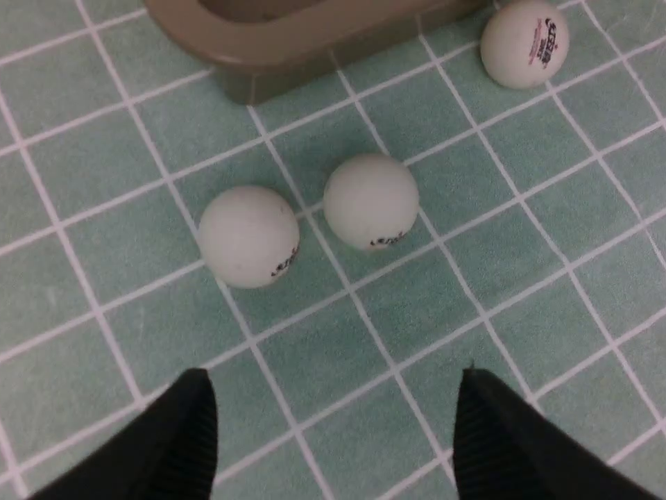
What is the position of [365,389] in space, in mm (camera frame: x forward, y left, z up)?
(260, -14, -58)

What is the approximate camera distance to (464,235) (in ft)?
0.950

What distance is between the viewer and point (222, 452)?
0.797ft

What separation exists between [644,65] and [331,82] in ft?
0.562

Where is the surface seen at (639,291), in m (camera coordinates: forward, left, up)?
(0.296, -0.143, -0.019)

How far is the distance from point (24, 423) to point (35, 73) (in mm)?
151

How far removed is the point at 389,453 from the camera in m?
0.254

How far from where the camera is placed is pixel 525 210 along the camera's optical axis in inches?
11.78

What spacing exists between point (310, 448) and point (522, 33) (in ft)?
0.666

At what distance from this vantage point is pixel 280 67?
201mm

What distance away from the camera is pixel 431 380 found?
26.6 cm

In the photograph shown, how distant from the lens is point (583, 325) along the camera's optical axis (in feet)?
0.937

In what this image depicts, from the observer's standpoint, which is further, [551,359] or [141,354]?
[551,359]

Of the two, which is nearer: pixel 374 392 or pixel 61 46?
pixel 374 392

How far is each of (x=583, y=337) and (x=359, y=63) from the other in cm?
16.6

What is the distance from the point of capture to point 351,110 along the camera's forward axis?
0.984ft

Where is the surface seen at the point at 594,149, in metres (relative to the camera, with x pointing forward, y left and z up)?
(0.316, -0.130, 0.050)

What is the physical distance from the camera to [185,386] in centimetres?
10.5

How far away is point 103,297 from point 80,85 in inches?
3.90

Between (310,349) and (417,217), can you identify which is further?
(417,217)

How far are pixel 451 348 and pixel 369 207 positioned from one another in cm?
7.4
